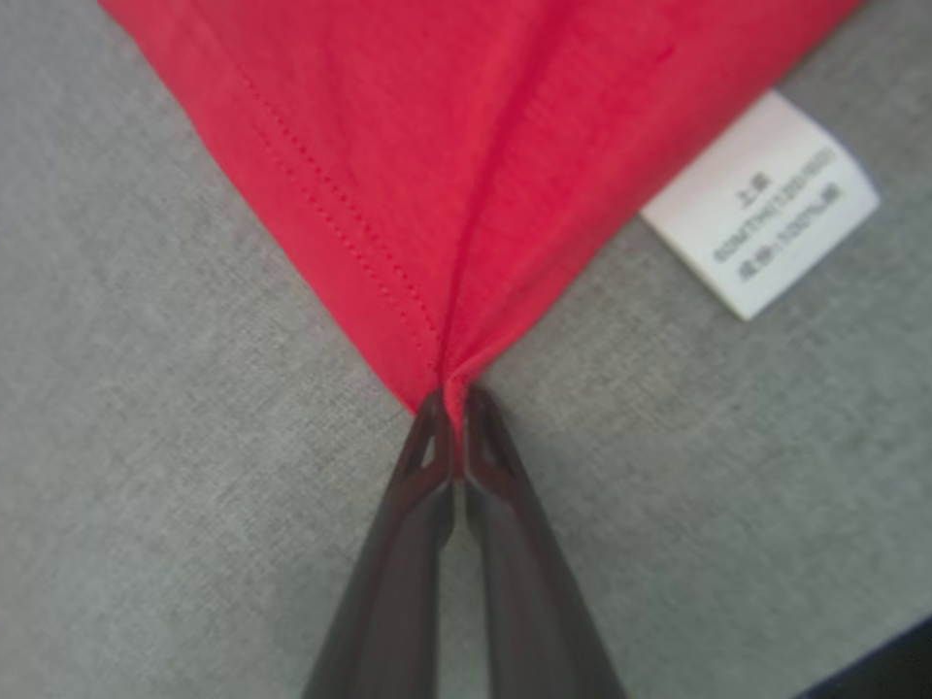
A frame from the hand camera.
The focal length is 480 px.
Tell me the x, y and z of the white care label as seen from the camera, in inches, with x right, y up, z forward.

[1.9, 1.1, 2.9]

